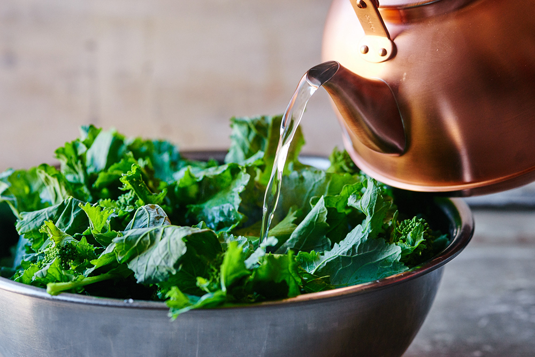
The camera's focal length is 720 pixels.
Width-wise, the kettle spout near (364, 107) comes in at 3.7cm.
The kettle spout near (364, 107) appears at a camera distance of 45.8cm.
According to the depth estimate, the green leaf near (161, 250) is 40.6cm from the camera.
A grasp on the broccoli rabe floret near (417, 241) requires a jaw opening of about 3.2cm.
